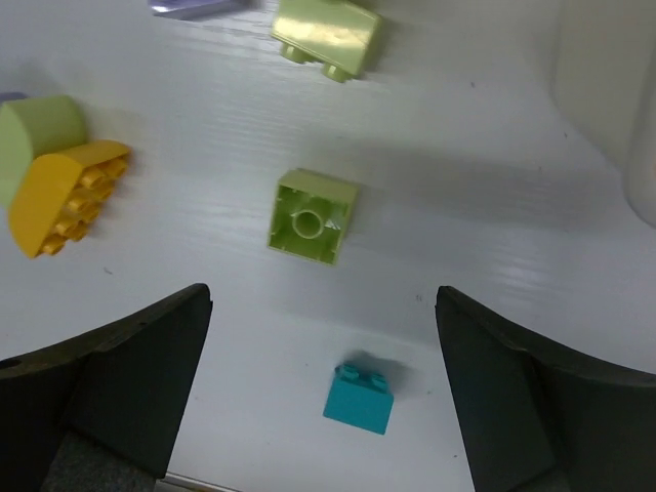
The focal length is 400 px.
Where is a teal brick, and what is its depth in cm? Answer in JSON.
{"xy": [359, 401], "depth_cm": 19.5}
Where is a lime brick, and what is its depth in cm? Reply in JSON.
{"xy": [313, 215], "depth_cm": 17.1}
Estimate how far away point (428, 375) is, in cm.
21.8
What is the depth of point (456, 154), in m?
0.167
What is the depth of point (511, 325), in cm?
10.2
